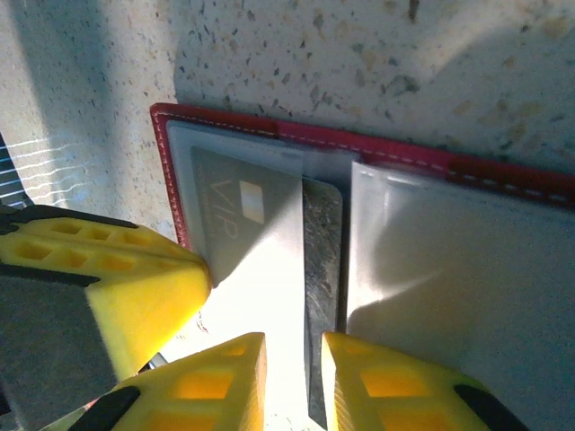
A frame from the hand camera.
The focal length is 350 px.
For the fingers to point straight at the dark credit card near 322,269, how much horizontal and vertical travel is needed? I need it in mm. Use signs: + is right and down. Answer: [+7, -22]
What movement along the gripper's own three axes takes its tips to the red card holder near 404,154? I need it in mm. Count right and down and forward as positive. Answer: [+20, -54, -3]
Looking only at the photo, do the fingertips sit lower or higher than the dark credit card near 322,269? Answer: lower
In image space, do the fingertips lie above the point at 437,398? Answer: yes
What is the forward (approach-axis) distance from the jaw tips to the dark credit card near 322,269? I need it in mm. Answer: 6
